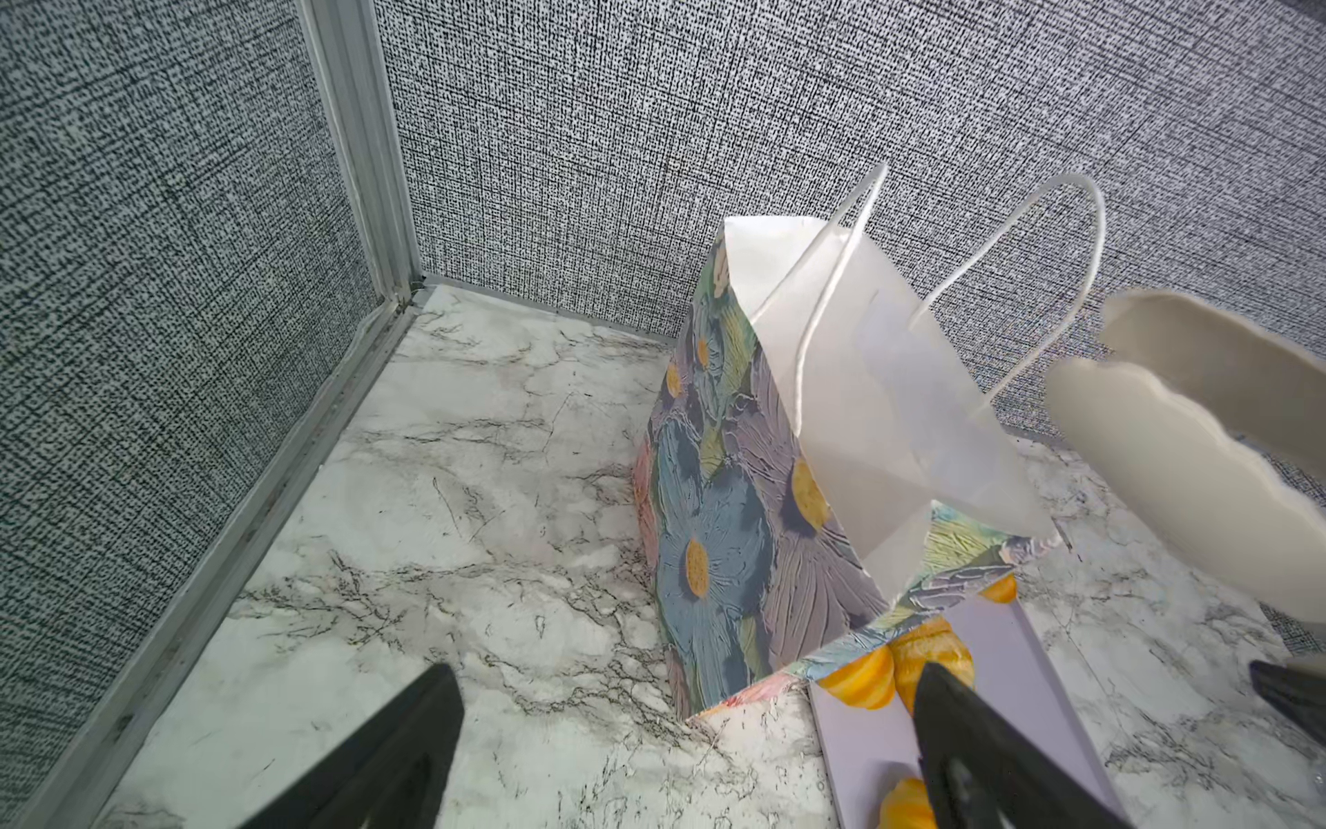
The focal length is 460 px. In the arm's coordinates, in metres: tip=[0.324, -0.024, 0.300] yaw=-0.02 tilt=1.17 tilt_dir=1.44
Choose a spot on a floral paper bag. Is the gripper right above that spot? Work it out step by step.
Floral paper bag: at (724, 503)
Spot straight below the gripper: (565, 794)
Offset right in the image ≈ 0.060 m
Offset up in the image ≈ 0.119 m
Image right, in the arm's axes = (cos(yaw), sin(yaw)) = (cos(-0.02), sin(-0.02)) = (1.000, -0.020)
Image up, in the arm's axes = (-sin(yaw), cos(yaw)) = (0.020, 1.000)
Move = offset right × image right + offset up × image up = 0.060 × (1.000, -0.020) + 0.119 × (0.020, 1.000) = (0.062, 0.118) m
New position = tip + move = (0.324, -0.024) + (0.062, 0.118) = (0.386, 0.094) m
Length of the move = √(0.062² + 0.118²) = 0.133 m
Lined up (within 0.02 m)? 0.133 ≥ 0.02, so no
